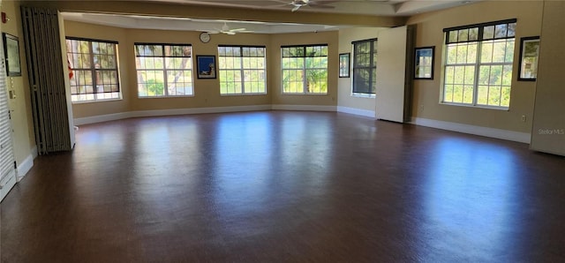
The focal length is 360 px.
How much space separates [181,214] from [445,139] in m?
5.64

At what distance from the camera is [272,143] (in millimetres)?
6941

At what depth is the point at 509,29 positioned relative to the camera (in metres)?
6.81

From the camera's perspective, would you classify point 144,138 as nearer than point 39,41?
No

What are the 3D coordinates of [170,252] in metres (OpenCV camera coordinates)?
(-0.84, 0.91, 2.72)

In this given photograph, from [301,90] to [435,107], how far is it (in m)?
5.25

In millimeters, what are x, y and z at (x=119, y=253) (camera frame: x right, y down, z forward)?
(-1216, 913, 2713)

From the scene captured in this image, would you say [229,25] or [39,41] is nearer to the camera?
[39,41]

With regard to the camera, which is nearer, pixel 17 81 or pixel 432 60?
pixel 17 81

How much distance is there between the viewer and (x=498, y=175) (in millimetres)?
4672

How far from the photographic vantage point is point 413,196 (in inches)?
154

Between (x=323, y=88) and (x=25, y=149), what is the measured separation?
29.9 feet

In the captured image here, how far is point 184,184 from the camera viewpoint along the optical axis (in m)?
4.42

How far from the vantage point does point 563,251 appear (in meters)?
2.70

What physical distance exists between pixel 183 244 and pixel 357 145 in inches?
176

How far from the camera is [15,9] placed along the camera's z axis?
545cm

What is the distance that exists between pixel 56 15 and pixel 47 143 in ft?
7.10

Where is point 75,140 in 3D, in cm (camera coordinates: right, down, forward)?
(-420, 19, 738)

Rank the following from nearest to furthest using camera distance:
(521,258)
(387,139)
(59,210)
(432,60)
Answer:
(521,258)
(59,210)
(387,139)
(432,60)

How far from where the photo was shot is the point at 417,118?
363 inches

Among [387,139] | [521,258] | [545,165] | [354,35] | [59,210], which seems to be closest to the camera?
[521,258]

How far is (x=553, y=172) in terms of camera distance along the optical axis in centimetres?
479

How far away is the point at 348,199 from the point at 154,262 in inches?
81.3
